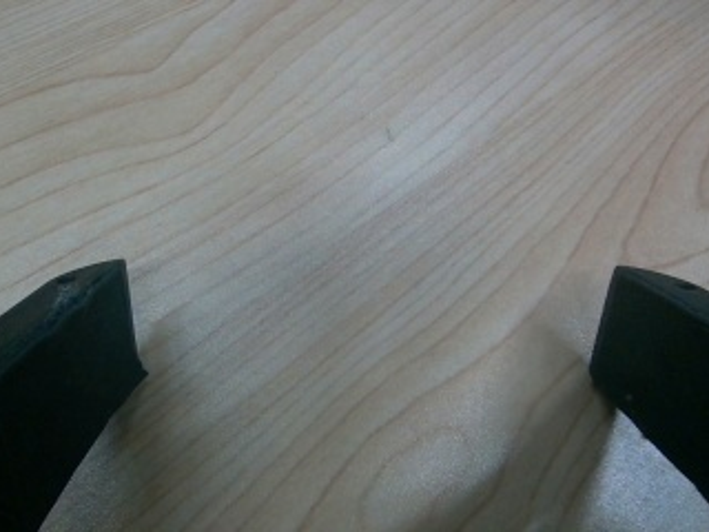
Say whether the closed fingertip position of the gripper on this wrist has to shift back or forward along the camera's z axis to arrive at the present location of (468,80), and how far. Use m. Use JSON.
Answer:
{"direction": "forward", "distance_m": 0.018}

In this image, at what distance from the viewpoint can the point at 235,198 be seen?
0.112m

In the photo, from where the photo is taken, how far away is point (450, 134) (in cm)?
12.4

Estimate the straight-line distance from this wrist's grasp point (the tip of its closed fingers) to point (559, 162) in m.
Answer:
0.060

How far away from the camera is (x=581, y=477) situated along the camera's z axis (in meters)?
0.092

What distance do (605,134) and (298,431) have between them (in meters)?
0.106

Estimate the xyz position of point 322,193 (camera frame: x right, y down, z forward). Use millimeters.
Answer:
(-8, -17, 114)

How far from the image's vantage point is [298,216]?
11.1 centimetres

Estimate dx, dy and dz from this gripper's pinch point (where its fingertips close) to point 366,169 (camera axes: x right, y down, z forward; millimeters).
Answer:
(2, -31, 4)

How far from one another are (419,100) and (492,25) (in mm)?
38

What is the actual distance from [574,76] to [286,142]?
0.081 metres

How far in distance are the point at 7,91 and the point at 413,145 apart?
108 millimetres

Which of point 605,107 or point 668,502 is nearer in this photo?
point 668,502

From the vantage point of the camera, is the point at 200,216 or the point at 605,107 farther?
the point at 605,107

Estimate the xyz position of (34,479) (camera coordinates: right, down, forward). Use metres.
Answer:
(-0.041, 0.028, 0.059)

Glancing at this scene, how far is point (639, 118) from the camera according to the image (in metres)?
0.130

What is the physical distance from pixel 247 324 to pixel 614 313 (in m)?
0.068

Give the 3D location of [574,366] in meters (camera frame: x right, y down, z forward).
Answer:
(0.044, 0.020, 0.101)

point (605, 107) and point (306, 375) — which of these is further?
point (605, 107)

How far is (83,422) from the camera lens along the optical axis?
0.068m

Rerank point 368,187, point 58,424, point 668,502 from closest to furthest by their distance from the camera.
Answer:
1. point 58,424
2. point 668,502
3. point 368,187

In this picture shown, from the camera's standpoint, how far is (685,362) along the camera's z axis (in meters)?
0.072

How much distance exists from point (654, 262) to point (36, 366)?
121mm

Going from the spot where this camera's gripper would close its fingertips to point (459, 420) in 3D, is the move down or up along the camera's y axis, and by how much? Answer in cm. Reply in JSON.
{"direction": "down", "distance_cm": 2.2}

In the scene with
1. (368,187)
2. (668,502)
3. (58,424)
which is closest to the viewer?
(58,424)

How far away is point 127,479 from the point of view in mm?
85

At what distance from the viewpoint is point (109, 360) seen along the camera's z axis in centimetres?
7.4
